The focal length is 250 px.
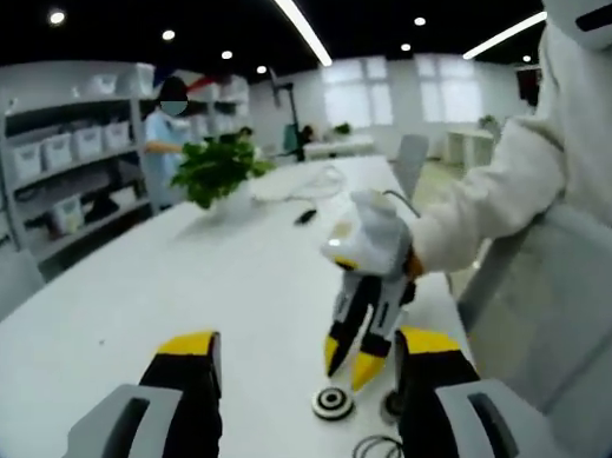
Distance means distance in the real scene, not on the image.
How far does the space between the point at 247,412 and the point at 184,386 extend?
219 millimetres

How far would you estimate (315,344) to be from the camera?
1.025ft

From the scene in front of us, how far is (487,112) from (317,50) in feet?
12.677

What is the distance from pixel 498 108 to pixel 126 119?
21.930ft

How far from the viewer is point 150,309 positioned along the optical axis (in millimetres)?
416

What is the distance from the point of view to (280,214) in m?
0.838

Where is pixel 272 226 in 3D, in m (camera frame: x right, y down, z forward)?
(-0.099, -0.007, 0.747)

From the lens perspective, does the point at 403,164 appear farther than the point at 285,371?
Yes

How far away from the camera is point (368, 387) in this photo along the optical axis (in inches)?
9.21

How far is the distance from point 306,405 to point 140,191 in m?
2.883

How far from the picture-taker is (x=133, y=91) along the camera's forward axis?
180.7 cm

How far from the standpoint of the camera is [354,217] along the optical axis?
0.230 m

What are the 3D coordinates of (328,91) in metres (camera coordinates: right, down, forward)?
(0.491, -2.947, 4.787)

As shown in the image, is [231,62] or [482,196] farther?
[231,62]

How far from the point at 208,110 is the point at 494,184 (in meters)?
3.796

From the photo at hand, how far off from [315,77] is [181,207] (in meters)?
4.844

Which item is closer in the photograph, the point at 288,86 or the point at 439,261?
the point at 439,261

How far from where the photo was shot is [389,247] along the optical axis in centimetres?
21.9

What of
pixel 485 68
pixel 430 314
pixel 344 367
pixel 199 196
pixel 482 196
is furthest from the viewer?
pixel 485 68

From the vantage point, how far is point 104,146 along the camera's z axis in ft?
5.149

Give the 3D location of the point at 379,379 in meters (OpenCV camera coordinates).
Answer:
(0.083, 0.173, 0.241)

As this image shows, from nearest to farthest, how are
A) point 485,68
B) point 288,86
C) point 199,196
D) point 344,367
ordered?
point 344,367 < point 199,196 < point 288,86 < point 485,68

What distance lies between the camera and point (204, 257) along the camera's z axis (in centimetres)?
61.6
